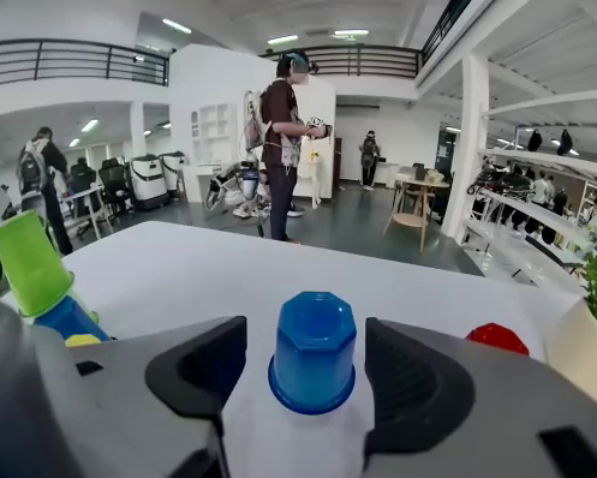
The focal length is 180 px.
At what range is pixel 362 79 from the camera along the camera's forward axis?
3327 mm

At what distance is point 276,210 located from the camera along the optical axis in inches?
57.71

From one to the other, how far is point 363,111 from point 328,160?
9.451 ft

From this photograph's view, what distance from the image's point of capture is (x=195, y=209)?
3.17 metres

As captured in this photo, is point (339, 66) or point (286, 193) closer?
point (286, 193)

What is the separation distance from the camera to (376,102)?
4083 mm

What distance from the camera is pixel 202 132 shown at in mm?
3326

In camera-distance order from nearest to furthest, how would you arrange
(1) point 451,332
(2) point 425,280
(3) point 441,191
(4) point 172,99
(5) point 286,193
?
1. (1) point 451,332
2. (2) point 425,280
3. (5) point 286,193
4. (3) point 441,191
5. (4) point 172,99

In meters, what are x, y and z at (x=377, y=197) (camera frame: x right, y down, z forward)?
(1.795, -0.929, 3.843)

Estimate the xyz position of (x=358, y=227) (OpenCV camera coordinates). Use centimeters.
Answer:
(80.7, -14.9, 236.5)

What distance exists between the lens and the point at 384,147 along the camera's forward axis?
465.0 cm

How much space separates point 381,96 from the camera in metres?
3.42

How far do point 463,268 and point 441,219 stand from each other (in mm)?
1857

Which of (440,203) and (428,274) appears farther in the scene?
(440,203)

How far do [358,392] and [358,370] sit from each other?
0.068ft

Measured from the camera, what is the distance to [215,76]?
282.5cm

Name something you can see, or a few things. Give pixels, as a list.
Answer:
- red cup (499, 338)

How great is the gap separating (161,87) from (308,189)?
4575 millimetres
